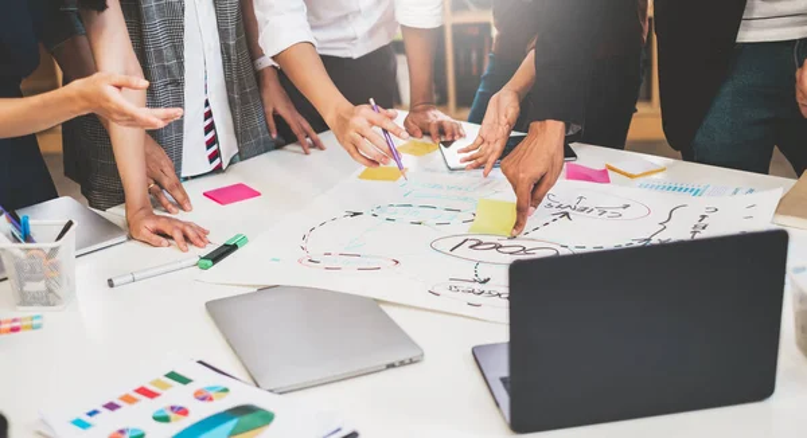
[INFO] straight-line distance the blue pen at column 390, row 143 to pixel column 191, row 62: 0.52 m
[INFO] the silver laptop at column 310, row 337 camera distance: 1.62 m
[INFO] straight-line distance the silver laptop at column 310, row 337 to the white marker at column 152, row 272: 0.33 m
